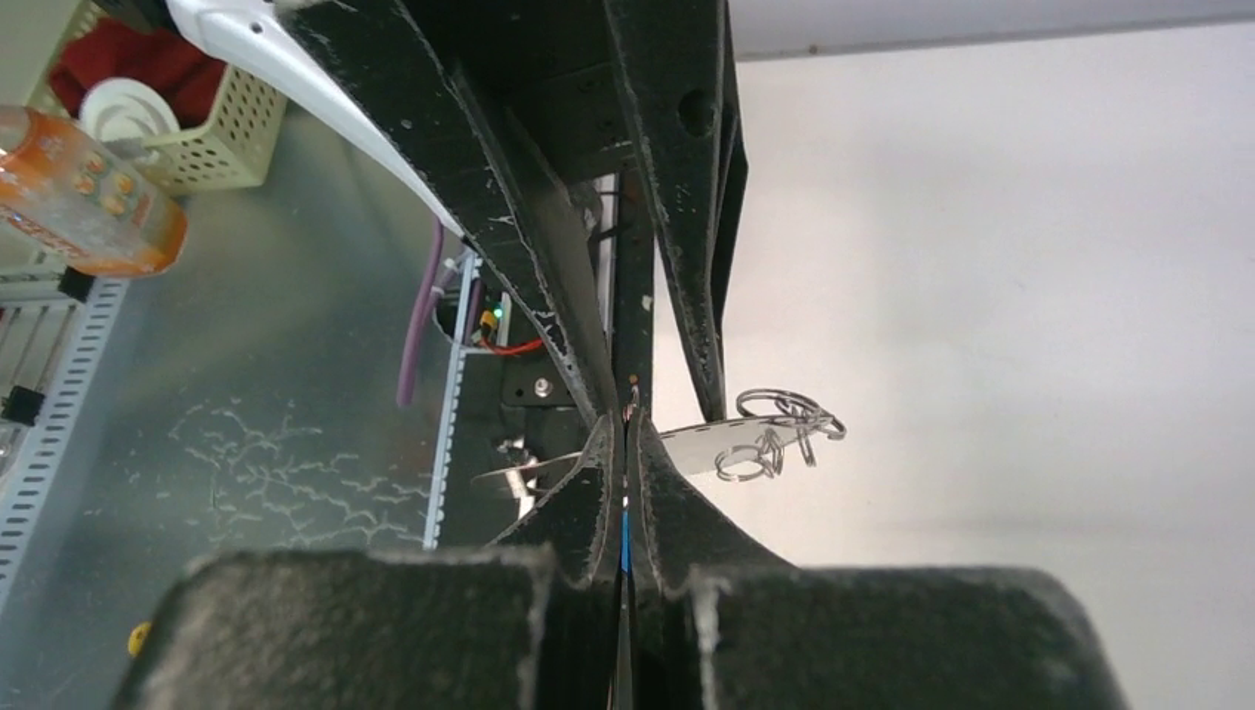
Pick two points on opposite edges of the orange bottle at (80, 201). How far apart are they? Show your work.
Real size ≈ 9.9 cm
Edges: (57, 252), (104, 148)
Size in the image = √((104 − 57)² + (252 − 148)²) = 114 px
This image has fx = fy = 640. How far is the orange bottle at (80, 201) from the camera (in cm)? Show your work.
Distance = focal length × real size ÷ size in the image = 640 × 9.9 ÷ 114 = 55.6 cm
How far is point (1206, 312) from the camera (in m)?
0.46
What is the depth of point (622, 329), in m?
0.52
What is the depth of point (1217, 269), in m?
0.47
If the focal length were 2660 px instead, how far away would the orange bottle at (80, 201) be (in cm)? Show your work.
Distance = focal length × real size ÷ size in the image = 2660 × 9.9 ÷ 114 = 231.0 cm
